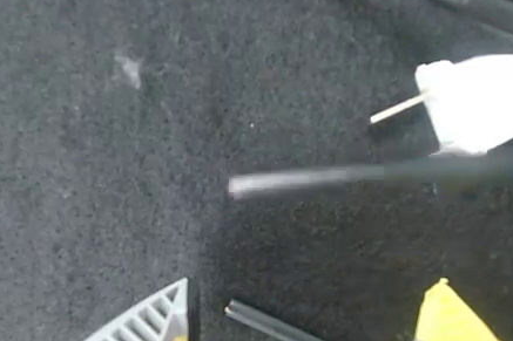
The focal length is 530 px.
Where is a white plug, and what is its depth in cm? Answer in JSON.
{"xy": [483, 100], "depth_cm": 11.0}
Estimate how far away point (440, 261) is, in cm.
12.9
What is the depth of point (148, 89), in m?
0.124
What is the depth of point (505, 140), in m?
0.113
